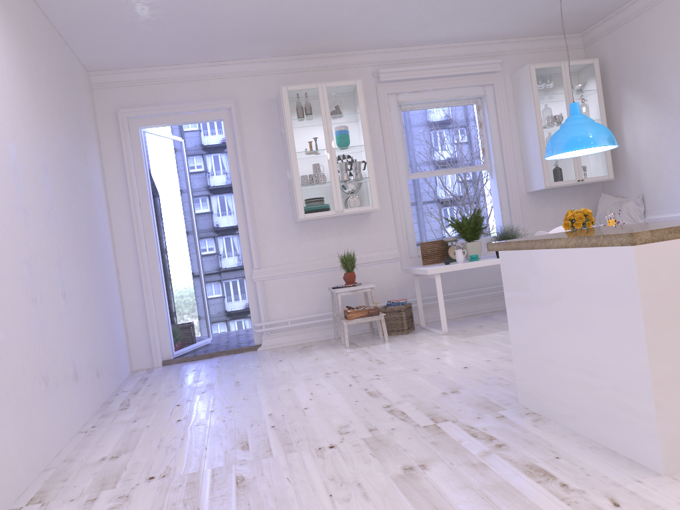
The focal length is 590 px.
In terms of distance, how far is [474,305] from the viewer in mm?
6420

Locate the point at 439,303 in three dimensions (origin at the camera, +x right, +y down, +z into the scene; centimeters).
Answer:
(91, 44, 534)

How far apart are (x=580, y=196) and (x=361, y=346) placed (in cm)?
321

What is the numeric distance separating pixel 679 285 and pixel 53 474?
2.94m

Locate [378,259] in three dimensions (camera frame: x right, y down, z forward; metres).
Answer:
(0.40, 0.05, 6.22)

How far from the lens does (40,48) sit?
162 inches

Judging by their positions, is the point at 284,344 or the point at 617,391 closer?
the point at 617,391

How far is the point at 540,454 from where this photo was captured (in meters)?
2.35

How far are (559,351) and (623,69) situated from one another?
15.4ft

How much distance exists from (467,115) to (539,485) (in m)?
5.16

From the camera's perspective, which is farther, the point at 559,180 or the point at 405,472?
the point at 559,180

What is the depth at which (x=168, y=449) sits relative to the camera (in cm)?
309

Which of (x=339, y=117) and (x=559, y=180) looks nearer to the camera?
(x=339, y=117)

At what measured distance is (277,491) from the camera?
2.35m

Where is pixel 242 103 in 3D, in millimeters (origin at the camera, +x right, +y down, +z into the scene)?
(-998, -1546, 6001)

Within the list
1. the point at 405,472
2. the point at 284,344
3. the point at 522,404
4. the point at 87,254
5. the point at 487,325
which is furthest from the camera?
the point at 284,344

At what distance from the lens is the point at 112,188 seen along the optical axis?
18.9 ft

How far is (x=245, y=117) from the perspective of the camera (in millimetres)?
6005

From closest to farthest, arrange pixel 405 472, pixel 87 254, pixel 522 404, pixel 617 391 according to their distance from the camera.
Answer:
pixel 617 391 → pixel 405 472 → pixel 522 404 → pixel 87 254

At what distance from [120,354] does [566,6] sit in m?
5.33

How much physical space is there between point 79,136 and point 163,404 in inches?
93.4

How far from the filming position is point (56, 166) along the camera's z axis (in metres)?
4.08

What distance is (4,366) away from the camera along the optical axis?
274cm
